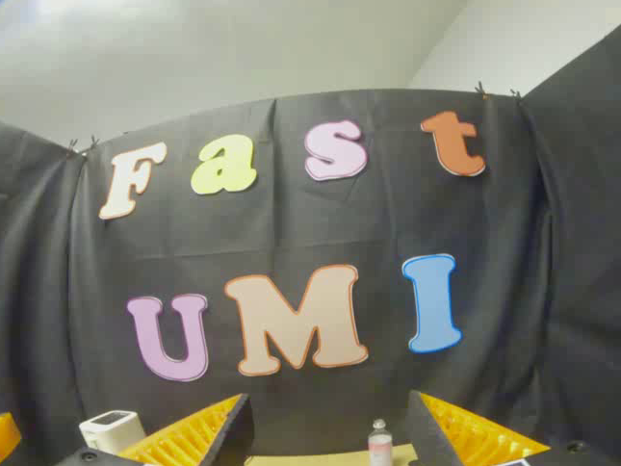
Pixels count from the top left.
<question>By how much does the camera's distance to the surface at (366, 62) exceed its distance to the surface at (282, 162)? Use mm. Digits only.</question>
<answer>559</answer>
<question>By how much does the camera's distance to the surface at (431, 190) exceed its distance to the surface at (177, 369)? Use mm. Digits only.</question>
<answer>151</answer>
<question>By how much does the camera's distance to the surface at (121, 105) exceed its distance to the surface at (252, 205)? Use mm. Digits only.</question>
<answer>137</answer>
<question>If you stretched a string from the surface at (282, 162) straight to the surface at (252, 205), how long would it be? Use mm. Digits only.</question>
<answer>186</answer>
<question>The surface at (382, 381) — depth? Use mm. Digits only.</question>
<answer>779</answer>
